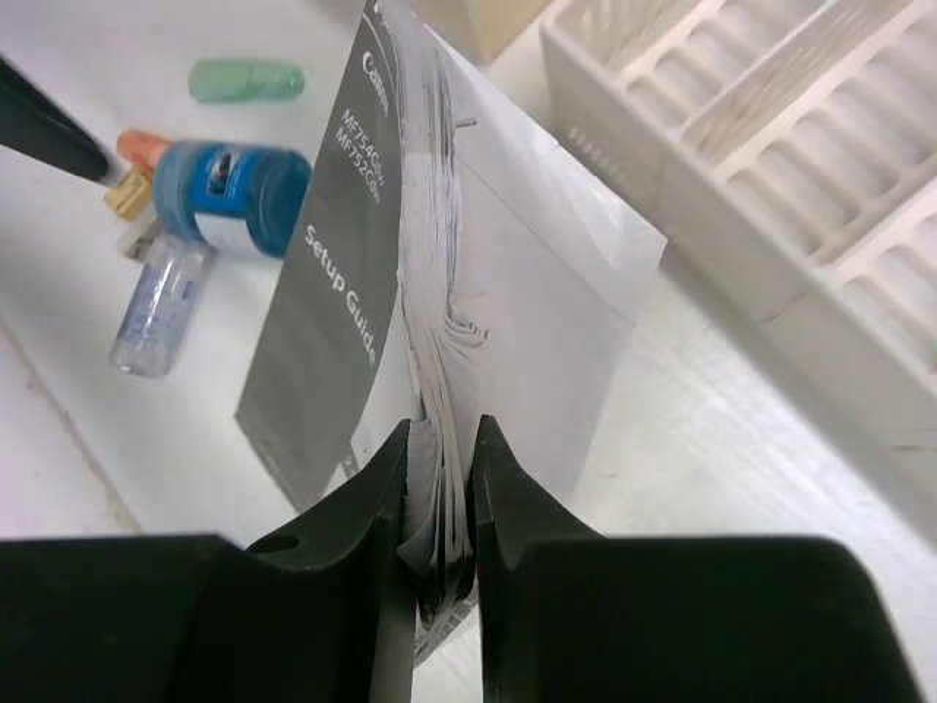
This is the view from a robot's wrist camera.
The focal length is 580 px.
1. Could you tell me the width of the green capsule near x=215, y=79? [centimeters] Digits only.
2.7
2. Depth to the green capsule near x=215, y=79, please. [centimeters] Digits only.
39.3
